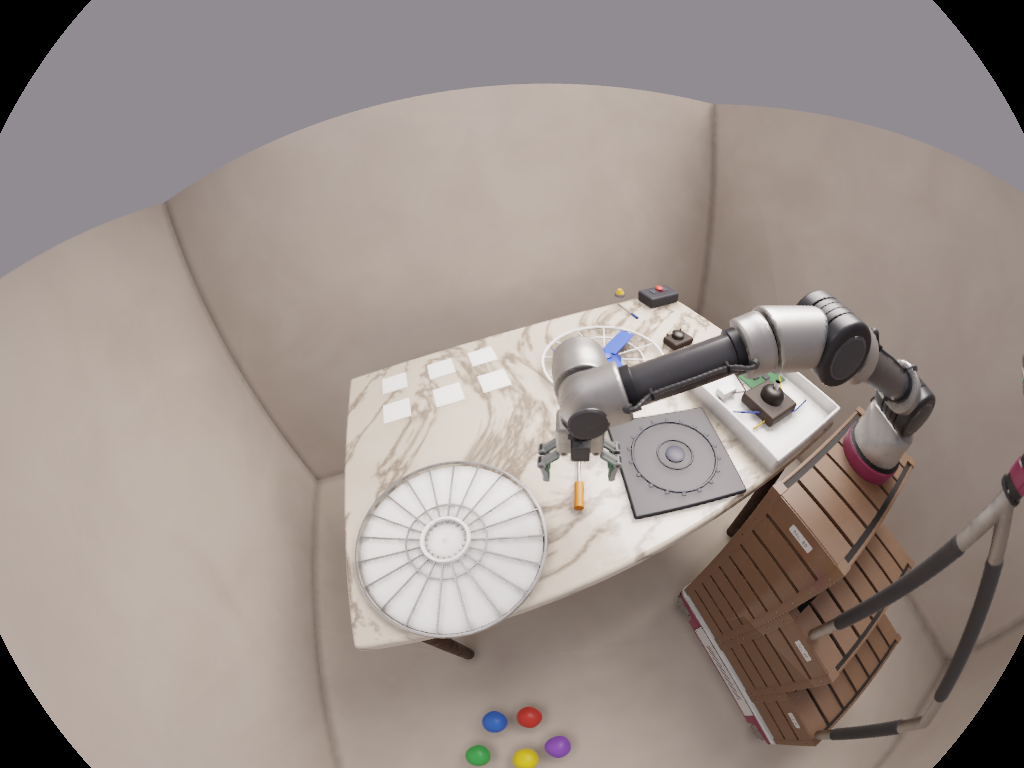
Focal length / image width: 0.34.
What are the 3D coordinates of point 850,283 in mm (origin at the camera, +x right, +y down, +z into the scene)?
(1440, -428, 907)

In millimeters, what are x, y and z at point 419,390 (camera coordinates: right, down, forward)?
(-301, 21, 1091)

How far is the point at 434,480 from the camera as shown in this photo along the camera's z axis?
0.80m

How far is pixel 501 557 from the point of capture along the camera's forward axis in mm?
627

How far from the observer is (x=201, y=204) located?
81.0 cm

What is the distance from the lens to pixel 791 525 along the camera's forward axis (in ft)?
1.62

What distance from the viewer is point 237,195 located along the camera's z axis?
0.86m

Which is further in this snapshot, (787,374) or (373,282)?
(373,282)

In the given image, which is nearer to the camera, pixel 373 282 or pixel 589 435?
pixel 589 435

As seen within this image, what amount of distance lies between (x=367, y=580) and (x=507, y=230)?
132.6 cm

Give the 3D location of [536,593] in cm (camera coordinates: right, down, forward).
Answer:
(4.6, 39.6, 56.6)

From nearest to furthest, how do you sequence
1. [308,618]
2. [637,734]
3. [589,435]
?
[589,435] < [637,734] < [308,618]

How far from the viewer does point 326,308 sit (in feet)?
4.18

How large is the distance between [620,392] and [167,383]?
1336mm

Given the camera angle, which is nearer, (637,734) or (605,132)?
(637,734)

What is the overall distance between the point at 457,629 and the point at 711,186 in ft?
7.19

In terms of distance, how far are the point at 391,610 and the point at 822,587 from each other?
34.46 inches

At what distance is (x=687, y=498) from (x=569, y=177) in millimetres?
1299

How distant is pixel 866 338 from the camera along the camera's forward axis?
10.82 inches

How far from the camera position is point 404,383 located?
3.694 ft

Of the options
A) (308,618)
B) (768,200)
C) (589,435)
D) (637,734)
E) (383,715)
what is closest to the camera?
(589,435)

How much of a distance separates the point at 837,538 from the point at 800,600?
0.18 metres

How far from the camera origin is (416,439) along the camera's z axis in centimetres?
92.2
